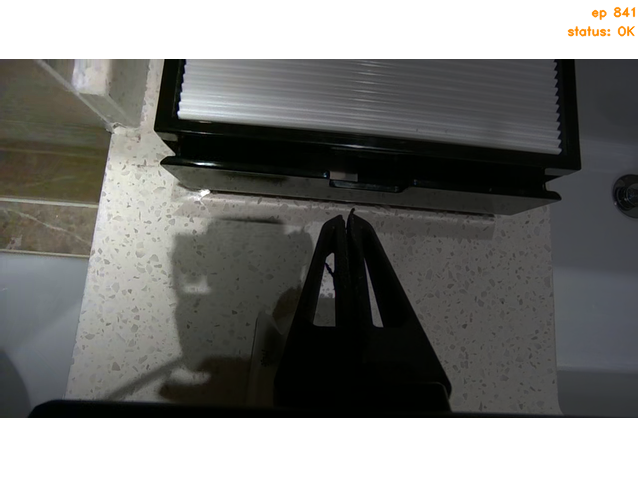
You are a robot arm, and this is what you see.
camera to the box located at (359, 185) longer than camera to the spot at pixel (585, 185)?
No.
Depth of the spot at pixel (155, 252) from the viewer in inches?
Roughly 8.2 inches.
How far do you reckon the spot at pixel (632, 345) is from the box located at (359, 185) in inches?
Roughly 15.7 inches.
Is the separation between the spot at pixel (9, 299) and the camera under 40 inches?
Yes.
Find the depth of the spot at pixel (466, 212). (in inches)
Roughly 9.0 inches.
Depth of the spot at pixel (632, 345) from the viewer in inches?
Roughly 14.0 inches.
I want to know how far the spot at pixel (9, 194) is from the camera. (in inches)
Roughly 17.6 inches.
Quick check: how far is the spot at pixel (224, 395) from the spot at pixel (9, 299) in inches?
Roughly 16.3 inches.
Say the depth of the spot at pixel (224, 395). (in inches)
Roughly 7.9 inches.
